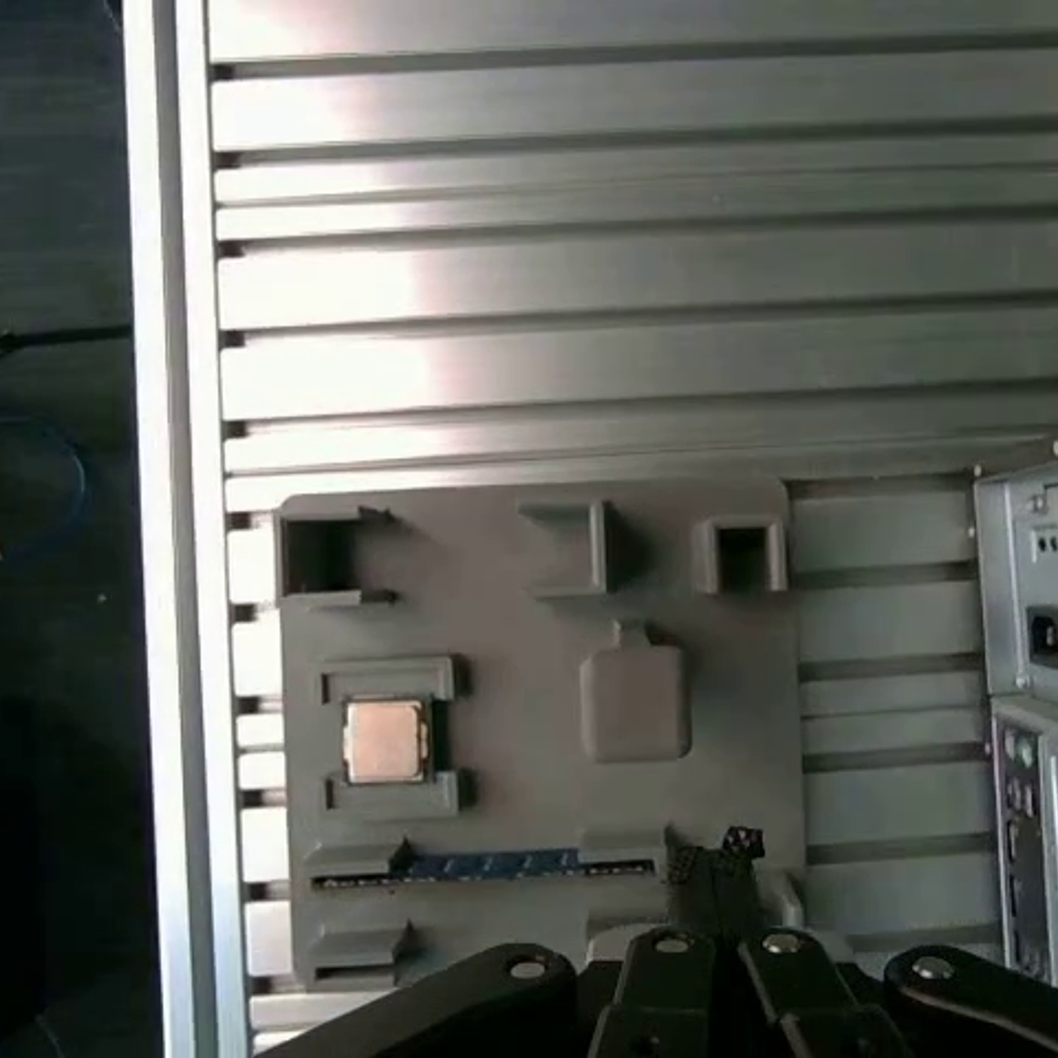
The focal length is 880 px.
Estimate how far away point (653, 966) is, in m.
0.102
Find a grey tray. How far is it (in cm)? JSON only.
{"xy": [726, 739], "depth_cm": 37.4}
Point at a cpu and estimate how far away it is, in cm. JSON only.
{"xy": [386, 743], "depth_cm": 35.7}
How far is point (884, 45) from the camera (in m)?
0.392
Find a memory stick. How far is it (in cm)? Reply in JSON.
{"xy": [497, 867], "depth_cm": 35.7}
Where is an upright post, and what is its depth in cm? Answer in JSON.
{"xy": [600, 547], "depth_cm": 33.6}
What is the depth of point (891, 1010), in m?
0.103
